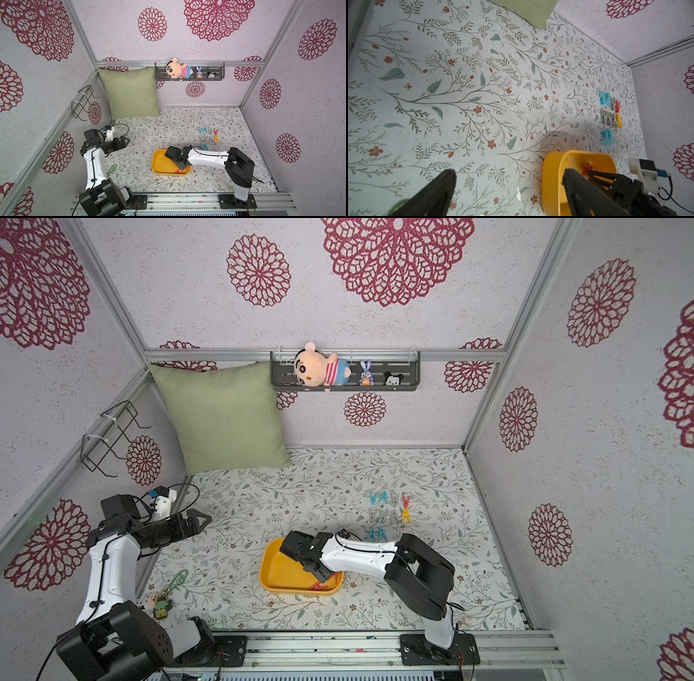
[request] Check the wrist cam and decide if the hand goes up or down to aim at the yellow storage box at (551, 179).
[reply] Down
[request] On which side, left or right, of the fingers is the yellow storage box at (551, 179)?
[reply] Right
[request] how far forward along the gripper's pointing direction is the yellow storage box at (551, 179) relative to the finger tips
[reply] About 113 mm
